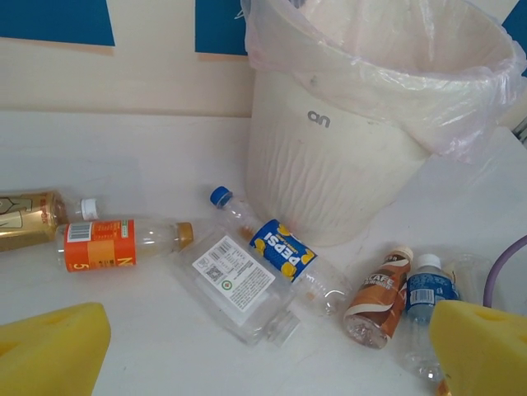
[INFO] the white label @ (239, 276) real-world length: 82 millimetres
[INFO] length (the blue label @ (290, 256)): 75 millimetres
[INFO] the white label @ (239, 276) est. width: 57 millimetres
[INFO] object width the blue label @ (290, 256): 45 millimetres
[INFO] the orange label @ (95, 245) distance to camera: 376 millimetres
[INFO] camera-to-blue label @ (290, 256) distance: 410 millimetres
